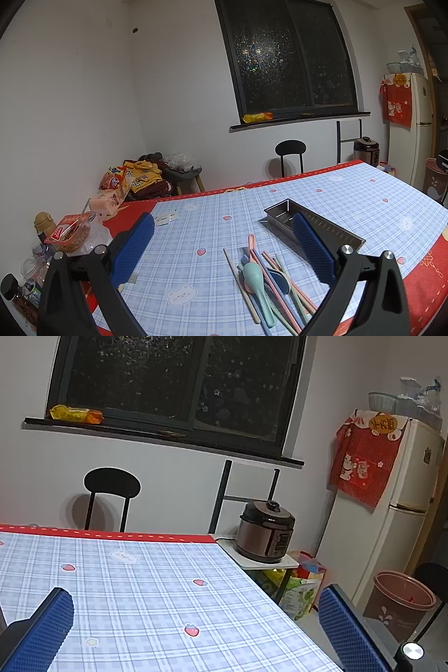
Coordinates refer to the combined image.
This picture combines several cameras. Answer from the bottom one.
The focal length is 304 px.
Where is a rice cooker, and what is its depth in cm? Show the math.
Position in the image: (267, 538)
Opposite edges: (258, 561), (271, 501)
Apparent size = √((271 − 258)² + (561 − 501)²) = 61 px
Real size ≈ 31.2 cm
Depth = focal length × real size / apparent size = 304 × 31.2 / 61 = 155.5 cm
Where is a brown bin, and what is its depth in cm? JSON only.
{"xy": [400, 602], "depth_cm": 73.7}
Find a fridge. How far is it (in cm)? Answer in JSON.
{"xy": [393, 509], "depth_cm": 141.8}
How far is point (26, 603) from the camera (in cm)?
42.1
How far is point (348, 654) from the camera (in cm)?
8.0
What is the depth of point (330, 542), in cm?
186.2
